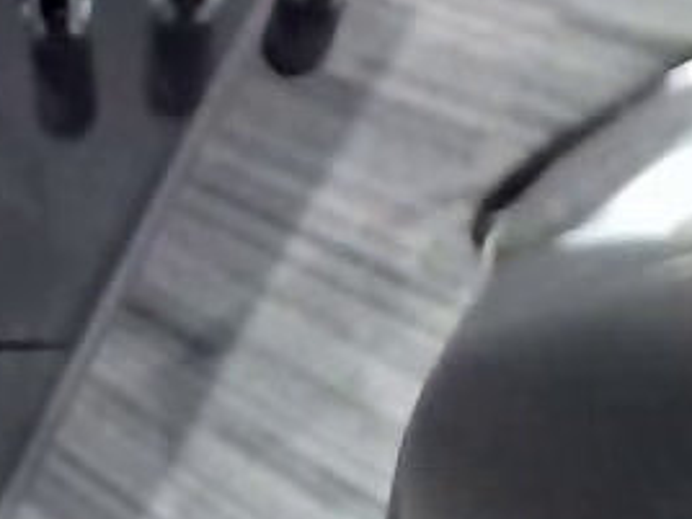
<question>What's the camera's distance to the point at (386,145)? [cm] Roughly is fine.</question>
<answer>62 cm</answer>
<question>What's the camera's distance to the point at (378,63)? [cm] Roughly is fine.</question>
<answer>62 cm</answer>
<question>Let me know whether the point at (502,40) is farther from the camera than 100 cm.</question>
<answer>no</answer>
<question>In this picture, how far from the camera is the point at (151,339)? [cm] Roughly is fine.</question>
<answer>64 cm</answer>
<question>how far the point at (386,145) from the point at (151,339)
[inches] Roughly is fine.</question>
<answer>10 in</answer>
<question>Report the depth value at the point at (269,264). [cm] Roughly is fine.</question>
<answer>63 cm</answer>
